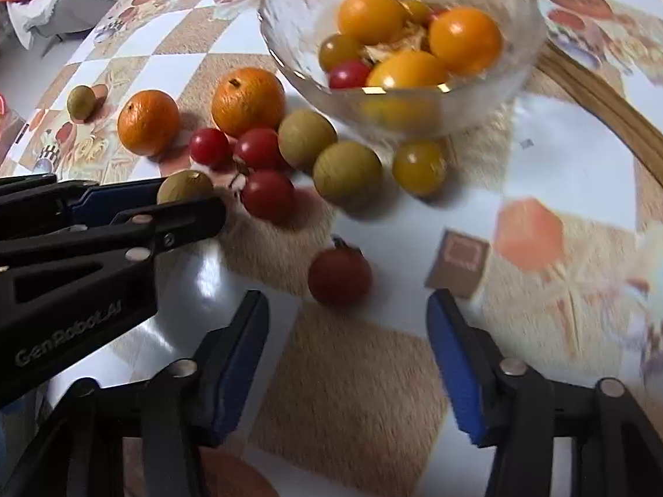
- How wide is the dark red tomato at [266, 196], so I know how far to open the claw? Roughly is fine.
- 22 mm
